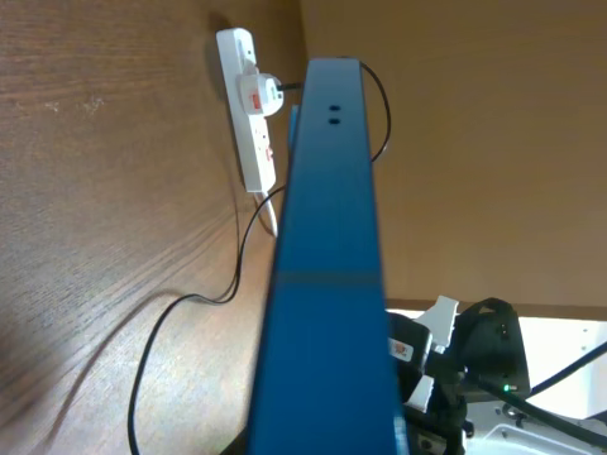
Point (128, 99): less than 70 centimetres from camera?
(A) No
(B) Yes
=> (B)
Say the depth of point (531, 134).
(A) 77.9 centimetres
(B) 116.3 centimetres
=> (A)
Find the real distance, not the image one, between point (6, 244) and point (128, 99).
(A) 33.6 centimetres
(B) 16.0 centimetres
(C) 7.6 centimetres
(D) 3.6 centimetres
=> (B)
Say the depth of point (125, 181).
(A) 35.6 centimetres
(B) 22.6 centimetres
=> (A)
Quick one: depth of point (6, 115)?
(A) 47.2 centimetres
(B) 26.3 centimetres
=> (B)
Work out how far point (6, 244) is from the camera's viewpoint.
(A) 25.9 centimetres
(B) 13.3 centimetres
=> (A)
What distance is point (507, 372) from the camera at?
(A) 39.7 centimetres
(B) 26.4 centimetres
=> (B)
